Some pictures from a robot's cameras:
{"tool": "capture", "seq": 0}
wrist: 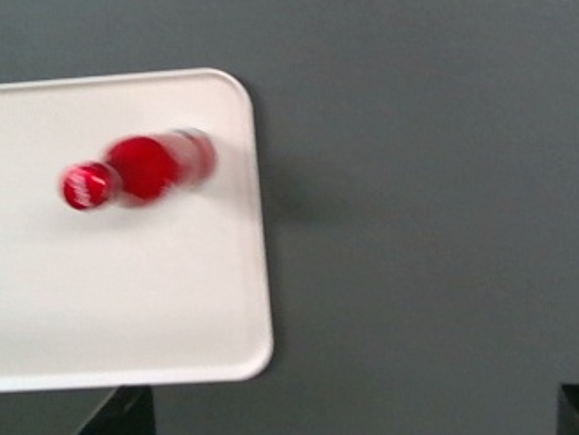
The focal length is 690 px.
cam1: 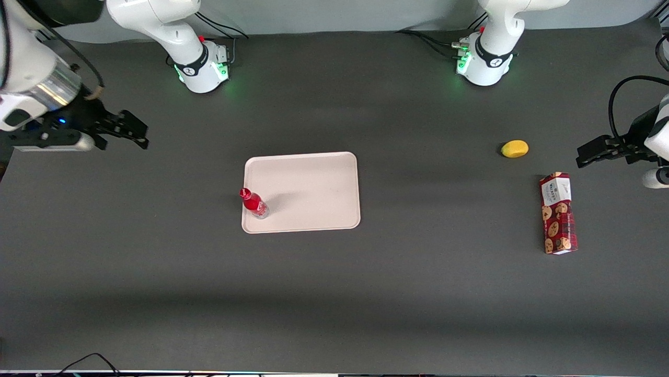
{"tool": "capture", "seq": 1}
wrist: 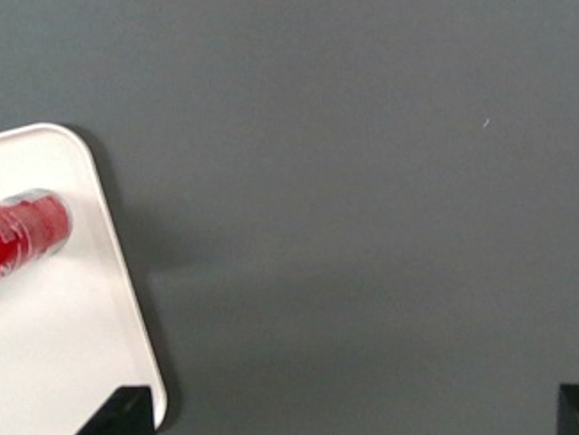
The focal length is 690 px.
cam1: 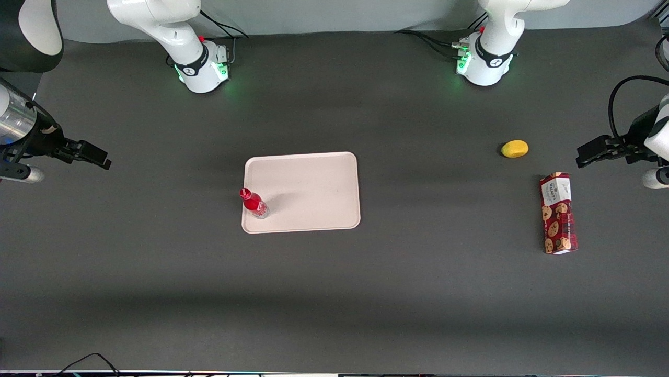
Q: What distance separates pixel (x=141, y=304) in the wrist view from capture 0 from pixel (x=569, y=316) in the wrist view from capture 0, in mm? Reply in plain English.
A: Close to 374 millimeters.
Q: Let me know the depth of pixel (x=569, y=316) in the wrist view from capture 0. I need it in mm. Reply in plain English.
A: Approximately 572 millimeters.
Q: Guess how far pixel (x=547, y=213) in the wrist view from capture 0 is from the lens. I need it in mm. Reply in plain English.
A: Looks like 561 millimeters.
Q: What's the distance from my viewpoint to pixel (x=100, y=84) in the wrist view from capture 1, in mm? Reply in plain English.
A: It's 548 millimeters away.
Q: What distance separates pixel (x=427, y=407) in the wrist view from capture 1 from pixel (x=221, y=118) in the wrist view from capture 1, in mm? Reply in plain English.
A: Somewhere around 290 millimeters.
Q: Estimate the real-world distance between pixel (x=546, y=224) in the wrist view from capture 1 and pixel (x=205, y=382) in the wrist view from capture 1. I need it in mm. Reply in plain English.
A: They're about 307 millimeters apart.
